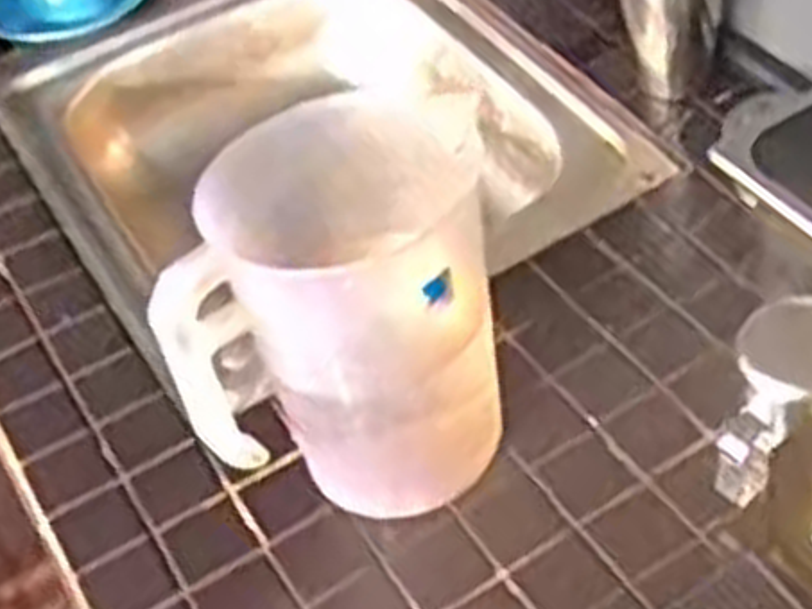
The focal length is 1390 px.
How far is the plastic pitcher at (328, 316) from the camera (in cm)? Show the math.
Edges: (368, 89), (368, 519)
True size ≈ 25.0 cm
Size in pixels = 519 - 89 = 430 px
Distance from the camera = focal length × true size / size in pixels = 1390 × 25.0 / 430 = 80.8 cm
